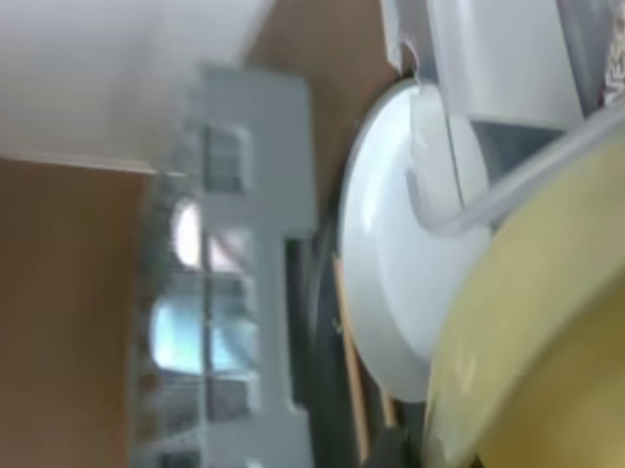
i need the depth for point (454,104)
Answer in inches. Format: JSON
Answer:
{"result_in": 9.0}
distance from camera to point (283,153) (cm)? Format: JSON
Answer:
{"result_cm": 61.8}
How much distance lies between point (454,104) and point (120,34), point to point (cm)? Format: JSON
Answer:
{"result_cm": 71.6}
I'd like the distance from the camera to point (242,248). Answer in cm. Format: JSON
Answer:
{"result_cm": 58.4}
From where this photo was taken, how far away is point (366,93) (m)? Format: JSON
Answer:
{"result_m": 0.519}
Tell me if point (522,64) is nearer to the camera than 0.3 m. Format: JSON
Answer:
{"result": true}
